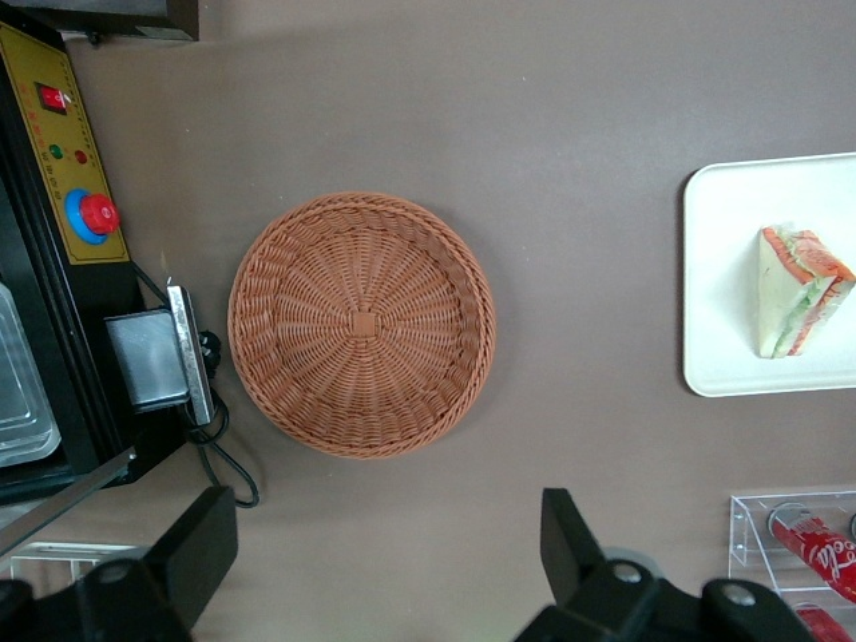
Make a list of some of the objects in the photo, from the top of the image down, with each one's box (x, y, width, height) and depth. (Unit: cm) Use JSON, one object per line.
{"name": "black yellow machine", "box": [0, 3, 210, 501], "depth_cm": 50.6}
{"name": "white square plate", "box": [683, 152, 173, 245], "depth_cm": 57.4}
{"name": "round wicker basket", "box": [229, 193, 267, 266], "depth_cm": 59.8}
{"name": "sandwich wedge", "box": [758, 226, 98, 132], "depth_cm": 50.1}
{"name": "clear plastic container", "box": [0, 282, 60, 185], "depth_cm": 53.7}
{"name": "clear plastic bin", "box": [729, 491, 127, 144], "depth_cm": 64.4}
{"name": "red soda can", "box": [768, 503, 88, 99], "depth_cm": 54.5}
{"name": "clear plastic bin", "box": [0, 542, 147, 57], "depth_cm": 68.7}

